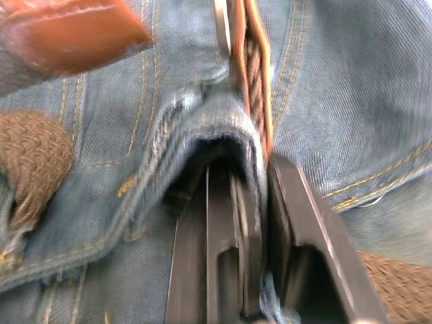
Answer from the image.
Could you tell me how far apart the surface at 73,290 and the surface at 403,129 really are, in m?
About 0.123 m.
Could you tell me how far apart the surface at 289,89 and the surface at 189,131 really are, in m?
About 0.071 m.
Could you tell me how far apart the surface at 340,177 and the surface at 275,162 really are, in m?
About 0.042 m.
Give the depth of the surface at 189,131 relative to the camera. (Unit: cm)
About 6.4 cm.
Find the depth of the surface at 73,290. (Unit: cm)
About 8.0 cm.
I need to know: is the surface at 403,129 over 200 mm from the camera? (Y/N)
N.
